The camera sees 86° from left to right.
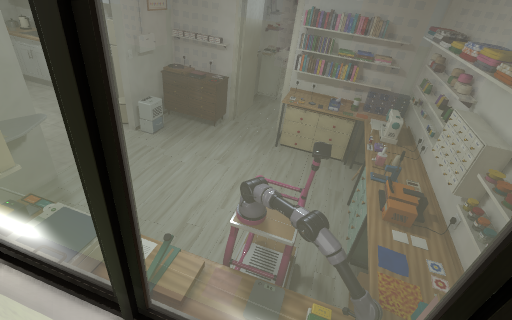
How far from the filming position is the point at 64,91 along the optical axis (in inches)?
16.31

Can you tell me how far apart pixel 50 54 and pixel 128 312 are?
67.5cm

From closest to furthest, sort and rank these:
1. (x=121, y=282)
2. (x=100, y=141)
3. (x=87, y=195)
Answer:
(x=100, y=141), (x=87, y=195), (x=121, y=282)

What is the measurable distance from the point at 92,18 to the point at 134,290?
0.64 meters

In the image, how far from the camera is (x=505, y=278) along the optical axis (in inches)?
13.92

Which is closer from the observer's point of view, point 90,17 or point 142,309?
point 90,17

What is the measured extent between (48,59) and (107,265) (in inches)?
19.87

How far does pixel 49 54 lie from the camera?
0.39 metres

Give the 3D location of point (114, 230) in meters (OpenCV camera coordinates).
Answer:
(-0.298, 0.149, 0.575)

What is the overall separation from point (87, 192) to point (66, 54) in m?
0.29

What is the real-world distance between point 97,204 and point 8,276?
618 mm

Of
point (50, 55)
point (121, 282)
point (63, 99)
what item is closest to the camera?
point (50, 55)

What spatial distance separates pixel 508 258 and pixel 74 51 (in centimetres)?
63.4

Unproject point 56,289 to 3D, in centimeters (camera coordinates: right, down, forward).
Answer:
(-60.9, 39.5, 83.2)

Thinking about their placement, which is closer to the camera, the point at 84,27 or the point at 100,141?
the point at 84,27

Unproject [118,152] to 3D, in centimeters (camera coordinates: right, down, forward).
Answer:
(-24.0, -1.3, 47.5)

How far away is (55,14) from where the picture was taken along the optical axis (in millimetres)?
352

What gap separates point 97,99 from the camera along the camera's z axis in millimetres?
425

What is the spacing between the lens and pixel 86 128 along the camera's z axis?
0.44 meters

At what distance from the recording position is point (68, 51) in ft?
1.23

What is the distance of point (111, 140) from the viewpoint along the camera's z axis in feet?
1.51

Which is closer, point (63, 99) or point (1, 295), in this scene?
point (63, 99)

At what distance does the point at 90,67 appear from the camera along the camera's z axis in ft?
1.31
